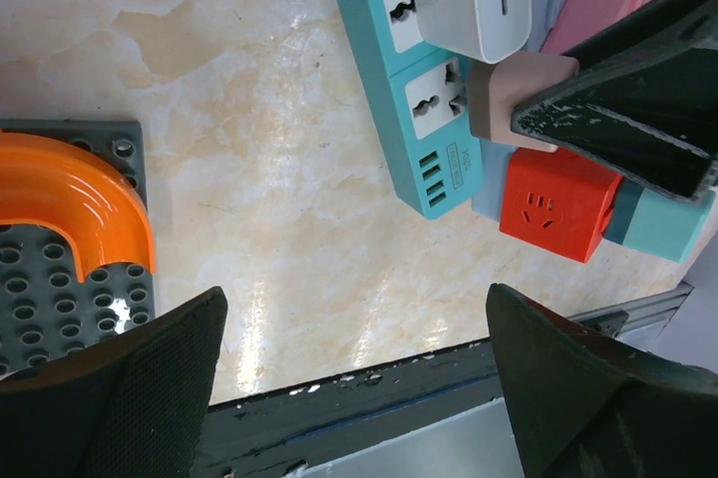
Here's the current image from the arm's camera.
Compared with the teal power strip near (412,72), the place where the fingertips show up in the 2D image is lower.
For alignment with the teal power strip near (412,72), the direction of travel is right.
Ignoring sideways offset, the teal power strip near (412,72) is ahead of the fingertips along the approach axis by 5 in.
